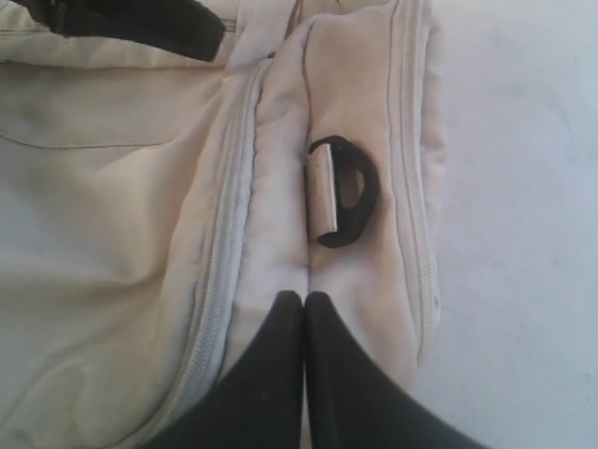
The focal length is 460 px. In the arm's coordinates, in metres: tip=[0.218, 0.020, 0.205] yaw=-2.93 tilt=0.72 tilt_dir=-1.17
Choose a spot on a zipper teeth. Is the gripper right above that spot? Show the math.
Zipper teeth: at (426, 282)
Spot straight below the gripper: (340, 359)
Gap right in the picture ≈ 0.040 m
Gap up in the picture ≈ 0.024 m
Picture right, in the arm's axes = (cos(yaw), sin(yaw)) = (cos(-2.93), sin(-2.93)) = (-0.978, -0.210)
Picture up, in the arm's axes = (-sin(yaw), cos(yaw)) = (0.210, -0.978)
Move = gap right · picture right + gap up · picture up = 0.040 · (-0.978, -0.210) + 0.024 · (0.210, -0.978) = (-0.034, -0.032) m
New position = tip + move = (0.218, 0.020) + (-0.034, -0.032) = (0.184, -0.012) m
Distance to move = √((-0.034)² + (-0.032)²) = 0.047 m
Lined up (within 0.02 m)? 0.047 ≥ 0.02, so no
